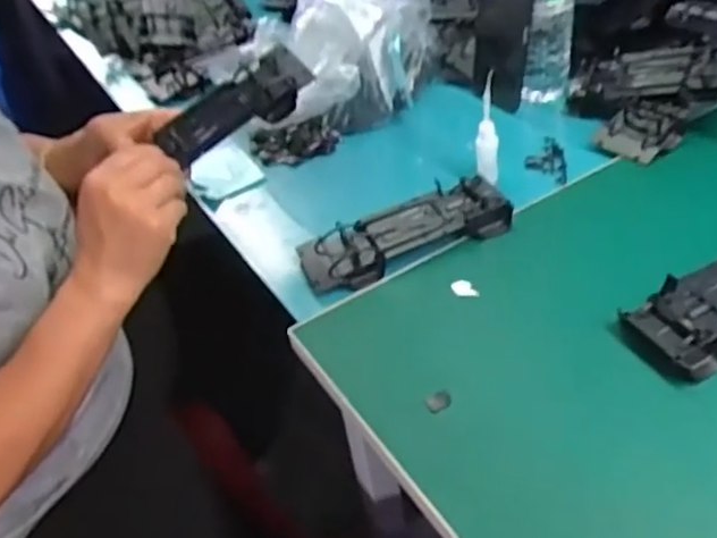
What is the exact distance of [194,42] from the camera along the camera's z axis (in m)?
1.03

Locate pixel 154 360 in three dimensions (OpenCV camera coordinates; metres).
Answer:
(-0.226, 0.102, 0.802)

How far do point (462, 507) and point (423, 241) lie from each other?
255 mm

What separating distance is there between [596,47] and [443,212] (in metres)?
0.34

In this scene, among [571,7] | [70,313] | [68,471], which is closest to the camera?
[70,313]

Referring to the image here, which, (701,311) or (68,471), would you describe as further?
(68,471)

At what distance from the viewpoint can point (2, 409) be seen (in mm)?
503

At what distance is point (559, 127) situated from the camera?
2.602 feet

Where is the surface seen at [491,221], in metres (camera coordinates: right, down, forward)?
(0.123, -0.043, 0.643)

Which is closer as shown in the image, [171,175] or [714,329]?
[714,329]

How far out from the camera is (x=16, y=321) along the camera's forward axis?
0.59 metres

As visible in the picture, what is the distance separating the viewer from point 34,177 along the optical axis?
70.3 centimetres

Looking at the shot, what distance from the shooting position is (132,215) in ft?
1.75

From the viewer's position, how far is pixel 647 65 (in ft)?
2.45

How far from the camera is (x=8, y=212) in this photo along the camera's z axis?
2.141ft

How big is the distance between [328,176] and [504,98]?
0.809ft

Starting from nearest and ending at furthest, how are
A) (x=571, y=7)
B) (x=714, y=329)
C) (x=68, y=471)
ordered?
(x=714, y=329) → (x=68, y=471) → (x=571, y=7)

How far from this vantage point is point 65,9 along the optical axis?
1.26m

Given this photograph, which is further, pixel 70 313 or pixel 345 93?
pixel 345 93

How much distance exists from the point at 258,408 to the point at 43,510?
1.202ft

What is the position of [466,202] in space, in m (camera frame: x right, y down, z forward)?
(0.101, -0.062, 0.654)

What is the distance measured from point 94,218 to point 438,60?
51.4 cm

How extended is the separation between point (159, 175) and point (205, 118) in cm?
12.7
